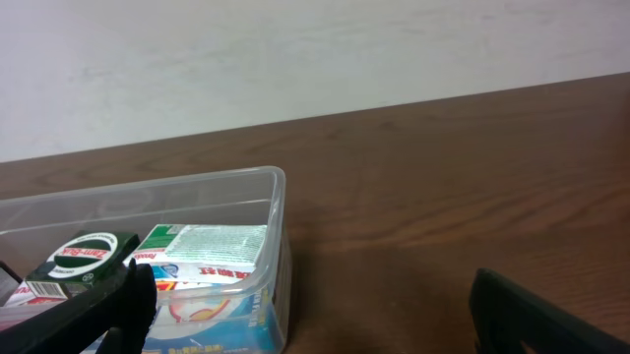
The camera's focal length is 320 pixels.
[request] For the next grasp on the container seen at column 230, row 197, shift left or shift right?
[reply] Left.
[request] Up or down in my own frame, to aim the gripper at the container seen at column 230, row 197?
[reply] Down.
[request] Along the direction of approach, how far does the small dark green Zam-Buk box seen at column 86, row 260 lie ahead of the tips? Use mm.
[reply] About 149mm.
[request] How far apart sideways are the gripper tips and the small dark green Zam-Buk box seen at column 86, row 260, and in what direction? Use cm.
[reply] Left by 20.0cm.
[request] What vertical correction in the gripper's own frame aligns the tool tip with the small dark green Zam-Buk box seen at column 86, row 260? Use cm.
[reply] Down by 11.2cm.
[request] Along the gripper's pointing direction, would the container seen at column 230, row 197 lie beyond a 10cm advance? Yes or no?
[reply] Yes.
